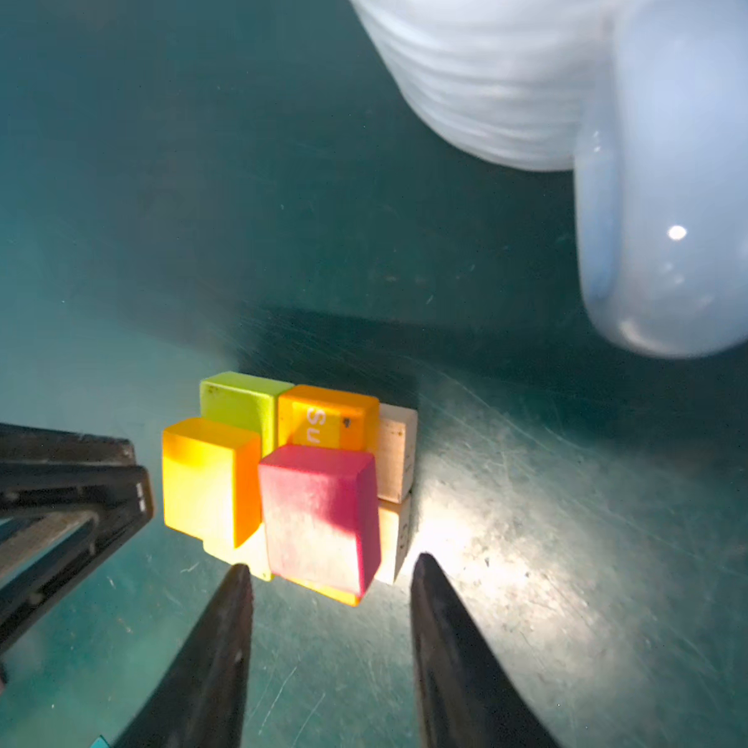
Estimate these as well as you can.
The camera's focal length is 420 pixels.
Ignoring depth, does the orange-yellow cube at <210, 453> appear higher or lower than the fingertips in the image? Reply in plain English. The orange-yellow cube at <210, 453> is higher in the image.
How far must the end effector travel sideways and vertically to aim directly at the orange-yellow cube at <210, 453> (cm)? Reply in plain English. Lining up the fingers on the orange-yellow cube at <210, 453> means moving them 3.1 centimetres to the left and 0.4 centimetres up.
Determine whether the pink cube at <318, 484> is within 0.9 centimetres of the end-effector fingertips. no
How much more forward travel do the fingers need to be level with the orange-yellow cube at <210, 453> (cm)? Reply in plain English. The approach depth from the fingertips to the orange-yellow cube at <210, 453> is about 3.7 centimetres.
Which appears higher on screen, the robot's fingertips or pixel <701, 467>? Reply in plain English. Pixel <701, 467> is higher in the photo.
